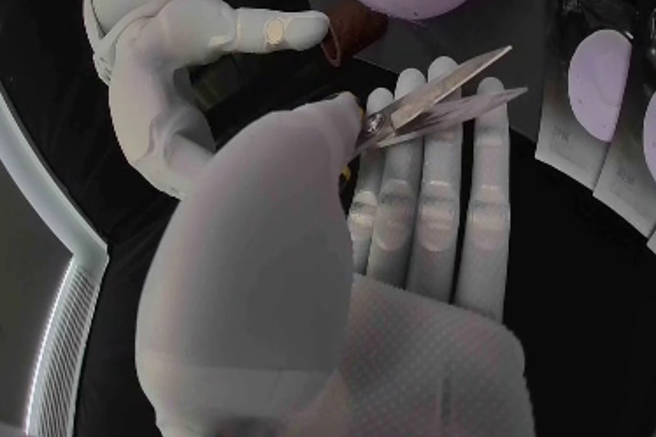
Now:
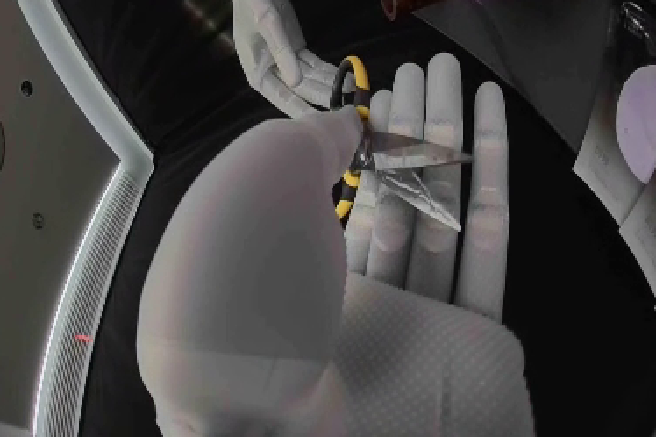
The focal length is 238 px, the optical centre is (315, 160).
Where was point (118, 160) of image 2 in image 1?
[70, 254]
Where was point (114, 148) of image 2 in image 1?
[66, 241]
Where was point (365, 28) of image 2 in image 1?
[308, 83]
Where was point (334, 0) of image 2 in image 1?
[275, 61]
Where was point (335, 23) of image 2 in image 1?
[279, 84]
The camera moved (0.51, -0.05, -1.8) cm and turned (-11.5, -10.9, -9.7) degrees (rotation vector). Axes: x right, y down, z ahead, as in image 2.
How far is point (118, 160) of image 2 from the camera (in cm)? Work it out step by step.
In image 1: (70, 254)
Lens distortion: too large to triangulate
Depth ≈ 125.0 cm
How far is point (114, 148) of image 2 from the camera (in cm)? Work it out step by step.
In image 1: (66, 241)
Lens distortion: too large to triangulate
Depth ≈ 123.5 cm
